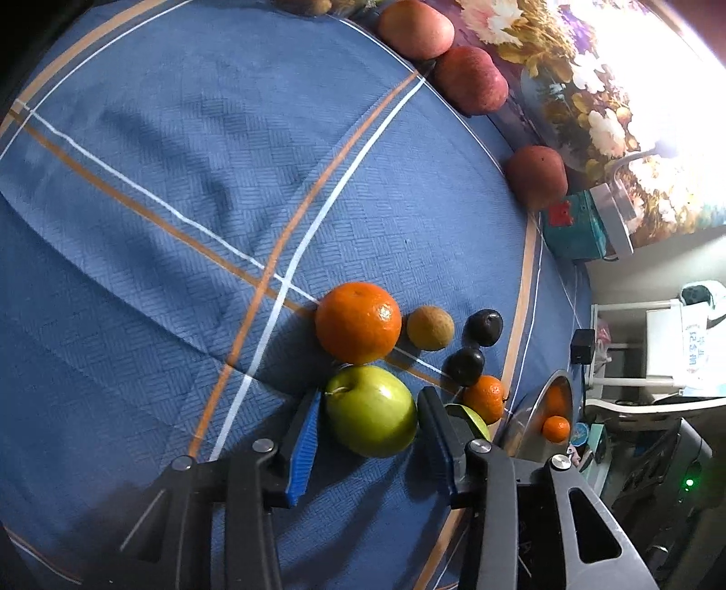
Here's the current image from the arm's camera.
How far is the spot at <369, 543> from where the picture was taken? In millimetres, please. 141 mm.
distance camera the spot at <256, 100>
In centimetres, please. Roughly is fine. Roughly 10 cm from the viewpoint.
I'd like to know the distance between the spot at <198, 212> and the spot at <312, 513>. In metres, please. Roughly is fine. approx 0.16 m
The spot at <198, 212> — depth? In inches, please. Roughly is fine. Somewhere near 4 in.
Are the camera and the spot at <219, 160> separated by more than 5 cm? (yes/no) Yes
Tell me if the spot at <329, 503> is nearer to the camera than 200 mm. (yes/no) Yes
